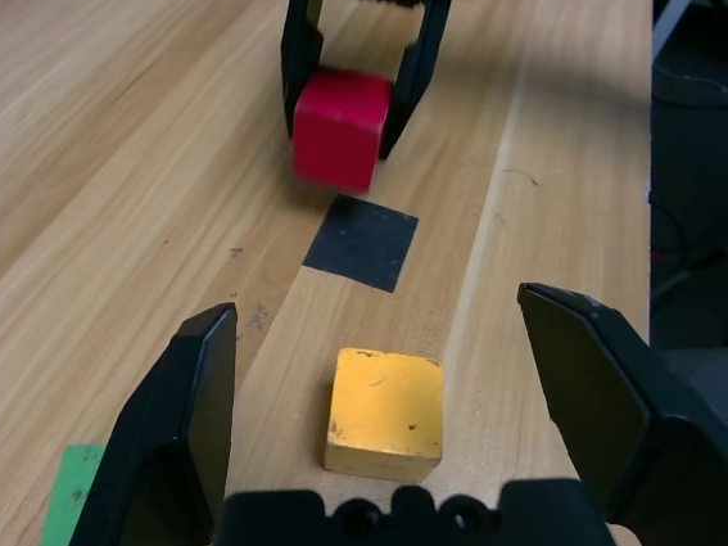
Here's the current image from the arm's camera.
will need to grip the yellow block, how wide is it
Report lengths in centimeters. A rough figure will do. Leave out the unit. 4
